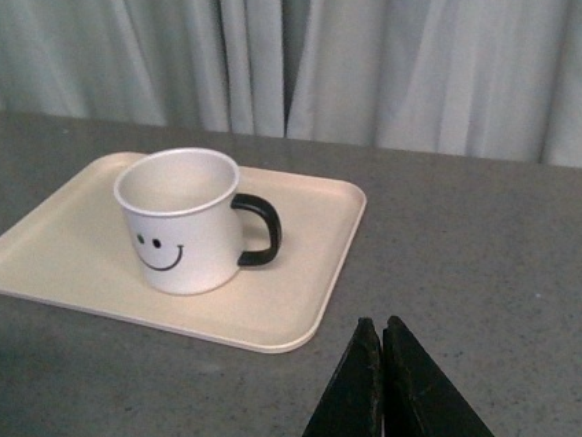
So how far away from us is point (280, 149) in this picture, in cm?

64.7cm

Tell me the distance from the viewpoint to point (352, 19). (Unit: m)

0.558m

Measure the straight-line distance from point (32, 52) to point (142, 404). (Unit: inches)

20.7in

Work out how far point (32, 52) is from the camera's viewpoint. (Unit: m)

0.703m

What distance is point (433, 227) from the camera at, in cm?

49.9cm

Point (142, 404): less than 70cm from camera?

Yes

